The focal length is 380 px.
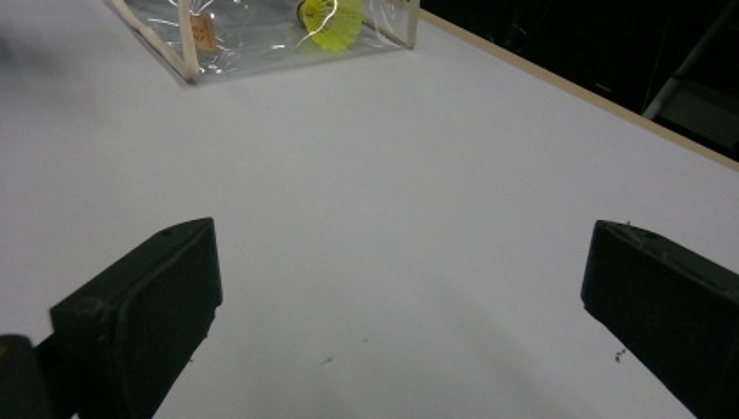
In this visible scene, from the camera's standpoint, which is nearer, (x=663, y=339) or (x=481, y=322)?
(x=663, y=339)

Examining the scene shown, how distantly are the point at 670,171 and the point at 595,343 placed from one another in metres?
0.215

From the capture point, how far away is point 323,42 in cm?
38.3

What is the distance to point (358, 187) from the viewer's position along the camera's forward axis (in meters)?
0.238

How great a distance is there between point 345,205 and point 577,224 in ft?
0.498

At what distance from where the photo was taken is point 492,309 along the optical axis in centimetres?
18.6

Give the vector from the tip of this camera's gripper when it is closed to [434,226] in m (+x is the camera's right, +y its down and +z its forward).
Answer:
(0.030, 0.004, 0.111)

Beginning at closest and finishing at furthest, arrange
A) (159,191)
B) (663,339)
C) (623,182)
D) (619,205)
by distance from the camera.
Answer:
(663,339), (159,191), (619,205), (623,182)

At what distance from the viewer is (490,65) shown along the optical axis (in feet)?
1.401

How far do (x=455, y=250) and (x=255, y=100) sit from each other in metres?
0.193

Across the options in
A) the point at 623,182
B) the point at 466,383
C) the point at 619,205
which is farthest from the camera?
the point at 623,182

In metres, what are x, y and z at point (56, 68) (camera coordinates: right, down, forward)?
(-0.235, -0.105, 0.283)

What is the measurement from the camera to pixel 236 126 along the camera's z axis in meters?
0.266

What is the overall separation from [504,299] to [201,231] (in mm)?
159

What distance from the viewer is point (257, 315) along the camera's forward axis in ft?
0.542

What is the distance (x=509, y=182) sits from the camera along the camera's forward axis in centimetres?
26.8

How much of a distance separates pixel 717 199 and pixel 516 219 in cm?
18.5

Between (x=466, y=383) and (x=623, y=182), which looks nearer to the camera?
(x=466, y=383)

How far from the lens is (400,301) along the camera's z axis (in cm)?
18.2

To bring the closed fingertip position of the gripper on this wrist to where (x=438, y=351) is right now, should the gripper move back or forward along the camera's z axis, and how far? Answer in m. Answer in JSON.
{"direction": "forward", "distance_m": 0.054}

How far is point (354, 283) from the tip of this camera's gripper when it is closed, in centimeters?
8.0

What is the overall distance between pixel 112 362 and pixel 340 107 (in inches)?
10.78

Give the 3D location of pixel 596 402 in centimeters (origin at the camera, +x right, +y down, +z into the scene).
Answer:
(9.8, 8.3, 16.1)

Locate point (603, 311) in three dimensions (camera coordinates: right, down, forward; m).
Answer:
(0.052, 0.023, 0.084)

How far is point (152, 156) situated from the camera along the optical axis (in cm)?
22.9

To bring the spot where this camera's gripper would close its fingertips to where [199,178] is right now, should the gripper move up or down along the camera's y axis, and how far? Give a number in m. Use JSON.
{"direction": "up", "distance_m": 0.024}

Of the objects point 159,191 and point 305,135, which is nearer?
point 159,191
